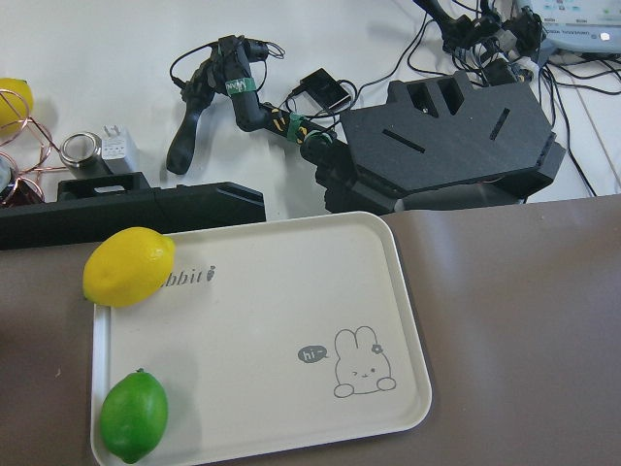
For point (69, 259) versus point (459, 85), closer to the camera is point (69, 259).
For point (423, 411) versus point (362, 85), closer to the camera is point (423, 411).
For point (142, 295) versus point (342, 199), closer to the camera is point (142, 295).
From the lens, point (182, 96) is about 65.3 cm away.
